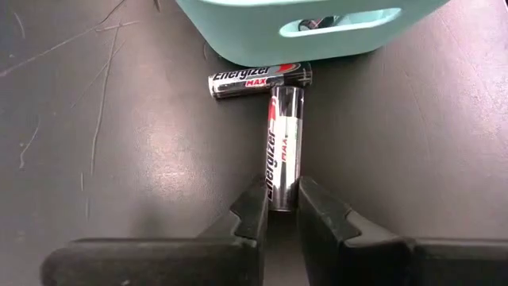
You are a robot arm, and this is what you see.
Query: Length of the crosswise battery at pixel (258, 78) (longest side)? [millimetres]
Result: 41 mm
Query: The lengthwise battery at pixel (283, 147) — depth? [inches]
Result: 3.9 in
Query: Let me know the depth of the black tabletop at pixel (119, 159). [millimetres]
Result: 106 mm
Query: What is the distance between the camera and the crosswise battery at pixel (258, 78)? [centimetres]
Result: 10.1 cm
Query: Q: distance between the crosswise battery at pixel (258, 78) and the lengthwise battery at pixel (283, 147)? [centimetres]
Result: 2.9 cm
